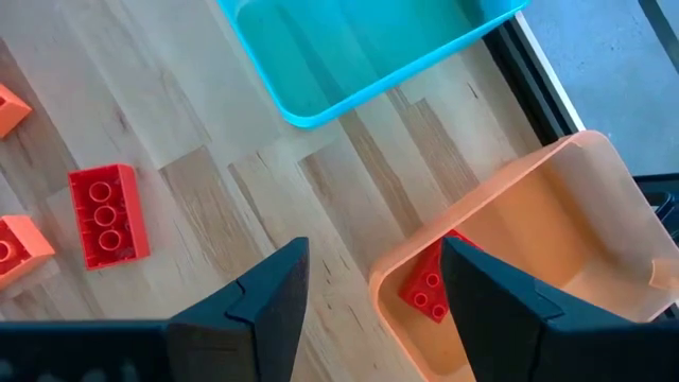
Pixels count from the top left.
Input: How far are the pincers' tips from the red block at column 430, row 287? Tell me briefly.
Output: Roughly 151 mm.
Input: Report the distance the orange bin at column 552, row 213 lies ahead of the fingertips along the gripper's heading. Tell me briefly.
Output: Close to 165 mm.
Input: Could you work out how far sideways the hand has to go to line up with the orange bin at column 552, row 213? Answer in a sentence.
Output: I'd say 160 mm right.
